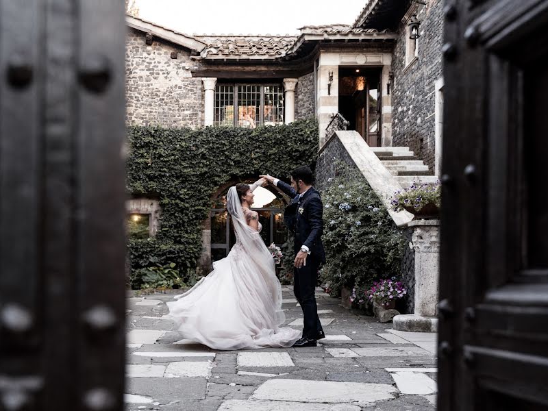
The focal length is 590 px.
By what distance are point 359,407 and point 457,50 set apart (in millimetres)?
2805

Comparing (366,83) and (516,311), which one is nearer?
(516,311)

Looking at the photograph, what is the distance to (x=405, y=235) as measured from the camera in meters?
8.01

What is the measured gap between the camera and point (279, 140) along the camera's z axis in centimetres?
1634

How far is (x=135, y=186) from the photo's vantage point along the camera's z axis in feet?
52.5

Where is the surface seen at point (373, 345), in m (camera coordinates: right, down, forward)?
(1.05, 1.47, 6.24)

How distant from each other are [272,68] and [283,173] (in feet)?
11.5

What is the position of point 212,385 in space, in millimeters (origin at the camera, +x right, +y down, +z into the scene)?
(-458, 1334, 4387)

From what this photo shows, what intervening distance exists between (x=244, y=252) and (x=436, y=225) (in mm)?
2417

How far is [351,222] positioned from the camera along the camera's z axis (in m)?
8.92

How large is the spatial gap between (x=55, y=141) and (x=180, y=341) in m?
5.96

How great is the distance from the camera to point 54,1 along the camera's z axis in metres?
0.96

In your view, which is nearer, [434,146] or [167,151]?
[434,146]

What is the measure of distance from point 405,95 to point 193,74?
250 inches

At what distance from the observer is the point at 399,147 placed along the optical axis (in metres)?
14.8

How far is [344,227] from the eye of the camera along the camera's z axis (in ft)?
29.4

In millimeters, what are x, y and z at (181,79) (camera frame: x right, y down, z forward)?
(-2785, -3792, 17813)

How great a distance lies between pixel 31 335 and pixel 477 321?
0.93 m

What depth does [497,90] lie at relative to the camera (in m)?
1.30

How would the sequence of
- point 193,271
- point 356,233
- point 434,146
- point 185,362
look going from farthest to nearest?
point 193,271, point 434,146, point 356,233, point 185,362

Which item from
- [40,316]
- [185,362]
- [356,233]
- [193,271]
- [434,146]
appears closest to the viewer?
[40,316]

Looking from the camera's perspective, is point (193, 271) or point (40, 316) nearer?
point (40, 316)

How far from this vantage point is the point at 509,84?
1.29 metres
